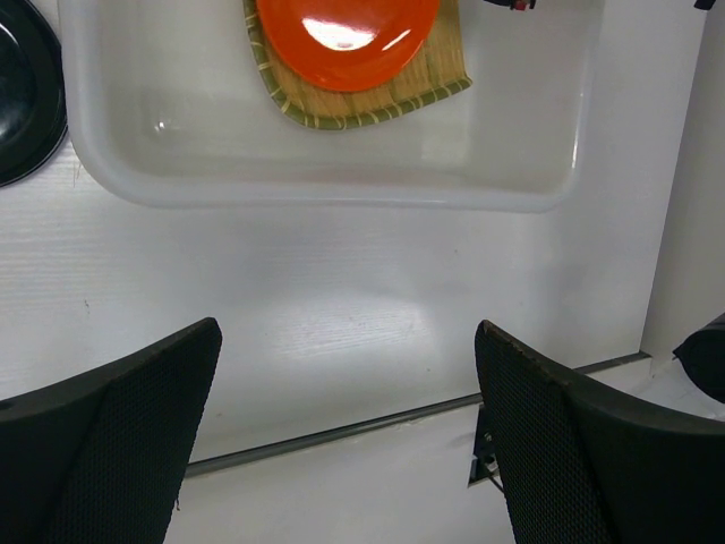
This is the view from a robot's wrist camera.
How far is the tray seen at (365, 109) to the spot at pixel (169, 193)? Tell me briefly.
20.7 centimetres or so.
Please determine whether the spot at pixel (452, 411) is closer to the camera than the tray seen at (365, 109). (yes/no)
no
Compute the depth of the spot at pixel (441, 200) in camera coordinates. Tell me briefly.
34.1 centimetres.
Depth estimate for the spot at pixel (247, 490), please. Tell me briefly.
That's 45.8 centimetres.
